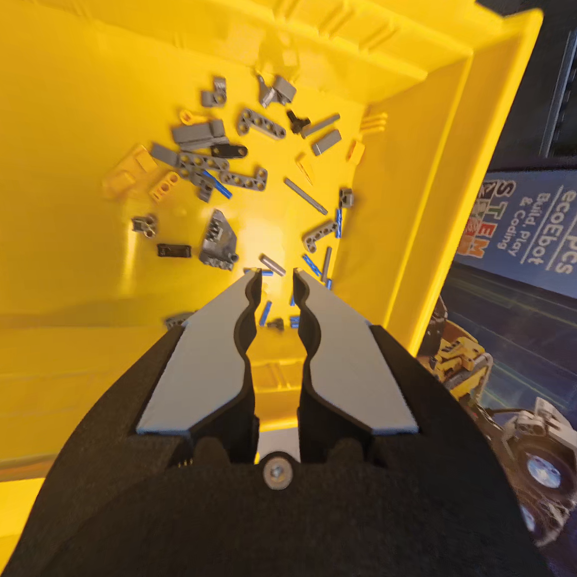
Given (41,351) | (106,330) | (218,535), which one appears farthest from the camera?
(106,330)

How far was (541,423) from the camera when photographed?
140 mm

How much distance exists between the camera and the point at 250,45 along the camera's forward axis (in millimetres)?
151

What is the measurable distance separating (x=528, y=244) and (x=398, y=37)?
125mm

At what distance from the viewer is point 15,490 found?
0.721 ft

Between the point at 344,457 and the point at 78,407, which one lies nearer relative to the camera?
the point at 344,457

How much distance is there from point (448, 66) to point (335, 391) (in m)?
0.179

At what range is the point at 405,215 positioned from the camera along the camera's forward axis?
173 mm

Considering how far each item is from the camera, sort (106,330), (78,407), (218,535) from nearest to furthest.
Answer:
(218,535), (78,407), (106,330)

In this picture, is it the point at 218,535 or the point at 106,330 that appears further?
the point at 106,330

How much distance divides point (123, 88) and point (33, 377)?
17.5 centimetres

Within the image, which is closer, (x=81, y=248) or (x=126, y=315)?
(x=81, y=248)

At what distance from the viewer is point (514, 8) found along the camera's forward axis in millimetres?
934

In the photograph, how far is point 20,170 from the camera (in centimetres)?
15.4

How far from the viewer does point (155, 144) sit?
165mm

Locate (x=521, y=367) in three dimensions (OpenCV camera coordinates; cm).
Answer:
(12.7, 4.4, 15.0)

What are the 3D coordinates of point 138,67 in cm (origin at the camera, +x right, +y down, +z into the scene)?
(-8.6, -12.6, 15.7)

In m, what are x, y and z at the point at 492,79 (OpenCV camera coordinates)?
(0.094, -0.096, 0.131)

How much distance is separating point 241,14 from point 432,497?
18.8 centimetres

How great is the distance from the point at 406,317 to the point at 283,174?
0.132 metres

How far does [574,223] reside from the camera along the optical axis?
138 millimetres

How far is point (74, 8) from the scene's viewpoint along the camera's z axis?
0.137 m

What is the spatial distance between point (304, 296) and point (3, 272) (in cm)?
19.5
